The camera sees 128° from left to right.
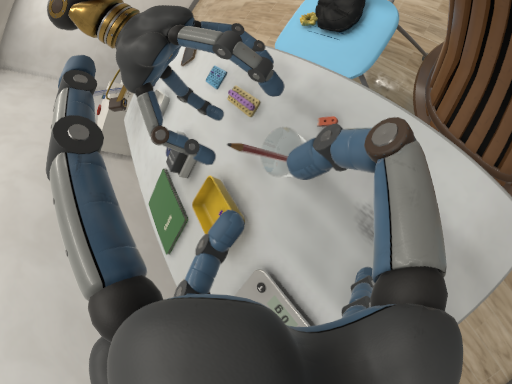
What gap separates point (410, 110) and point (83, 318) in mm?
1709

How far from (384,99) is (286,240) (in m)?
0.253

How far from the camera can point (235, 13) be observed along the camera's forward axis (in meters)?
1.831

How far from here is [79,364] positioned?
1.691 ft

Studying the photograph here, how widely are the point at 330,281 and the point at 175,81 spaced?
1.215 ft

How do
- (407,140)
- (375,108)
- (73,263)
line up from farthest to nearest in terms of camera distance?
(375,108) → (407,140) → (73,263)

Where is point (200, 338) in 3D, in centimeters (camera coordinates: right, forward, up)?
(-0.8, 2.7, -2.0)

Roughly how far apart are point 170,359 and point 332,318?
1.062 ft

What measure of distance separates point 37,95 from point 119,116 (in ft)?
4.846

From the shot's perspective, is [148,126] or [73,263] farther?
[148,126]

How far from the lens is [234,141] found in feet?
1.486

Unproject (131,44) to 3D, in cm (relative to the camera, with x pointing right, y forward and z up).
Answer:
(-13.2, 18.3, 15.6)

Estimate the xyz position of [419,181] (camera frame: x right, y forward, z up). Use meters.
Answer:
(0.052, 0.060, 0.003)

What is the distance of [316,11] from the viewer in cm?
63.0

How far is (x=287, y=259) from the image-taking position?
0.344m

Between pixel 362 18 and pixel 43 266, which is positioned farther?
pixel 43 266

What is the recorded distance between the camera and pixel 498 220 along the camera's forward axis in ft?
0.496

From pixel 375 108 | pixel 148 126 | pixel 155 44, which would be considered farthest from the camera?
pixel 375 108

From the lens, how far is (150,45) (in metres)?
0.181

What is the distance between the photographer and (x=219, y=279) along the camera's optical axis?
447 millimetres

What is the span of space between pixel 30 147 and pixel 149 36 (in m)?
1.878

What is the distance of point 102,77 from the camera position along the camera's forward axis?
2.592 m

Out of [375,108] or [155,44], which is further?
[375,108]
